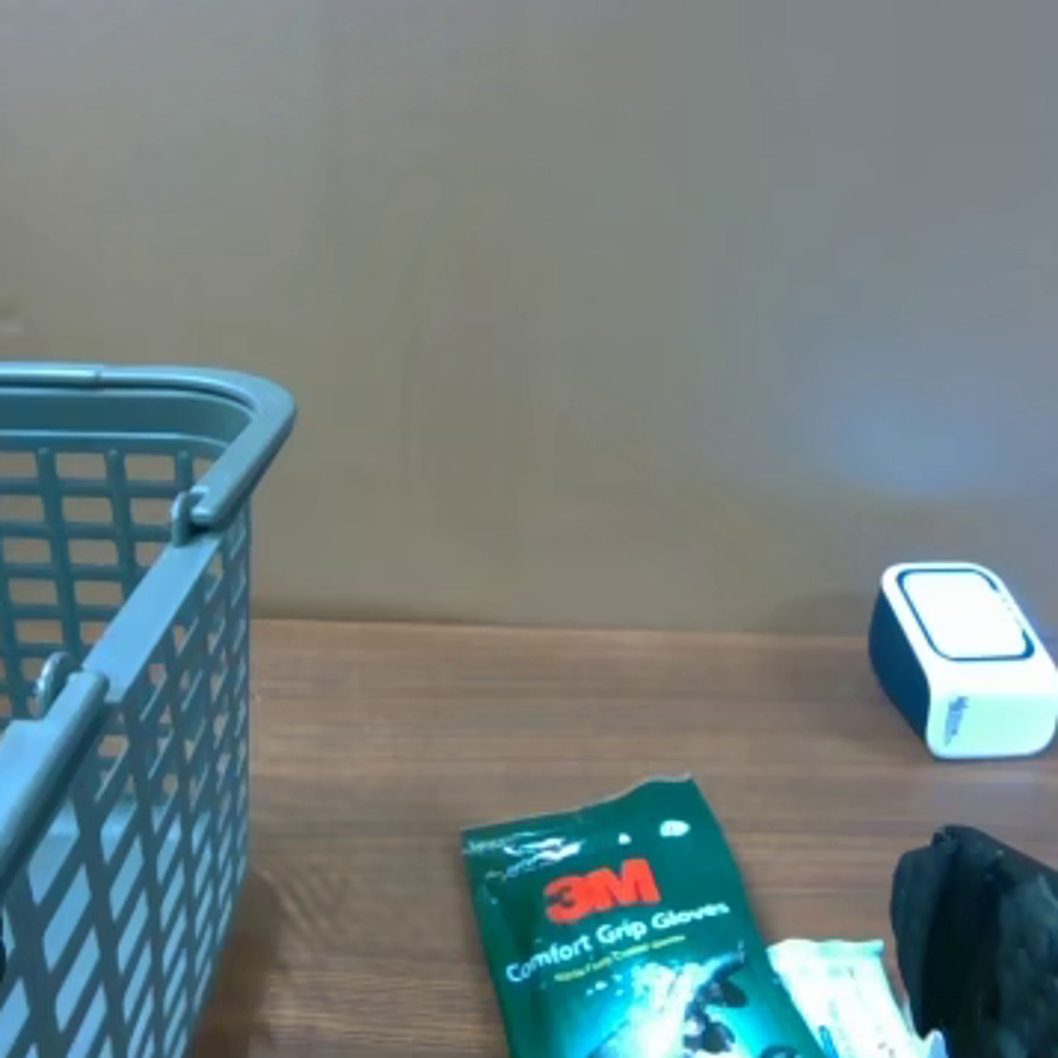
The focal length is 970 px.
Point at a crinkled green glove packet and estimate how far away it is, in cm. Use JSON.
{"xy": [626, 961], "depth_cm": 44.6}
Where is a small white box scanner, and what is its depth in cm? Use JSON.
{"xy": [955, 653], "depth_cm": 62.9}
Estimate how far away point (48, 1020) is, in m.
0.25
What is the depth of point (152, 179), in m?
0.66
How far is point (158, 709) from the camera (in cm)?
28.2
